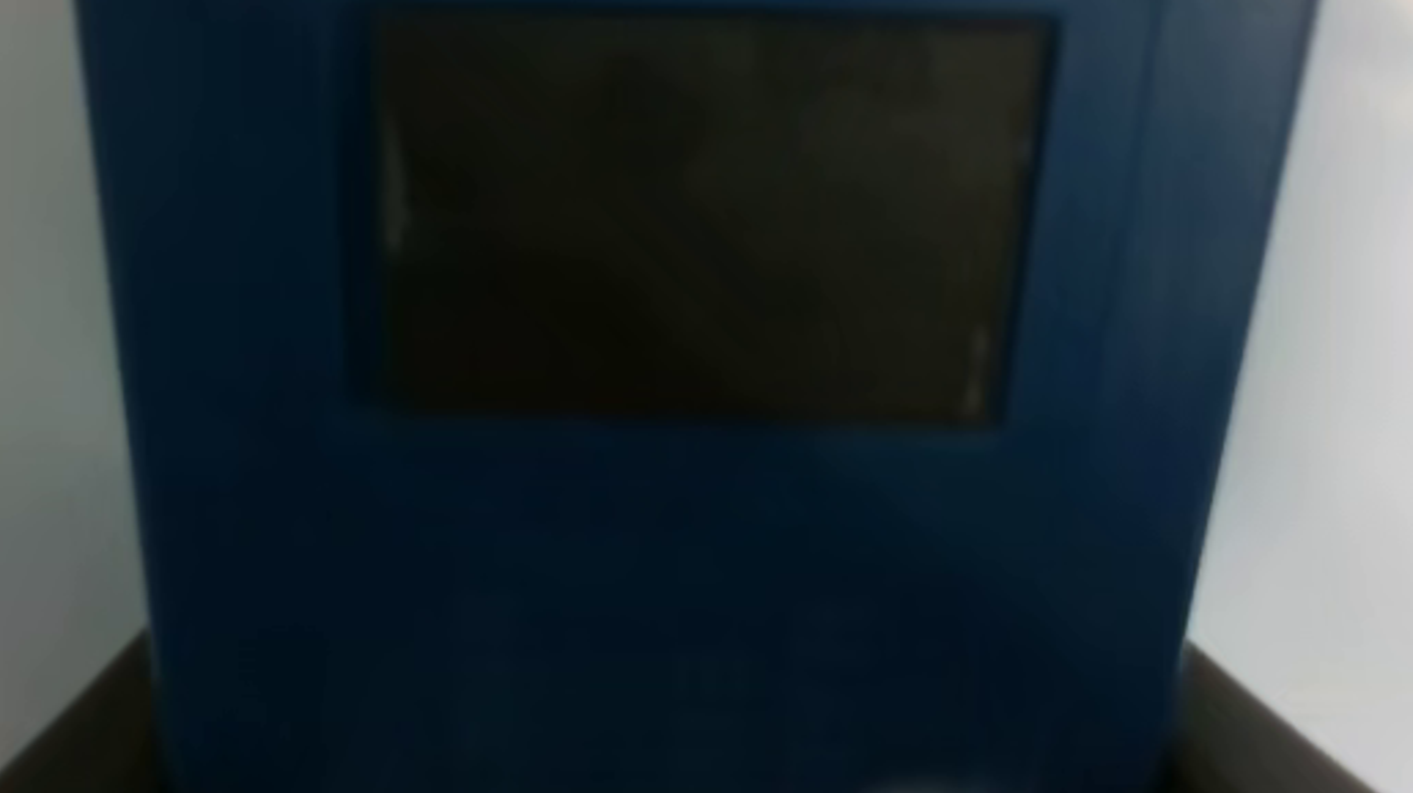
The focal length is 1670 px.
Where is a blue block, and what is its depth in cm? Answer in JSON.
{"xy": [687, 358], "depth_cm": 8.1}
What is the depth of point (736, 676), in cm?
8.8
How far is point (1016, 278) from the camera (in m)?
0.079
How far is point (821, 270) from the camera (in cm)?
7.9
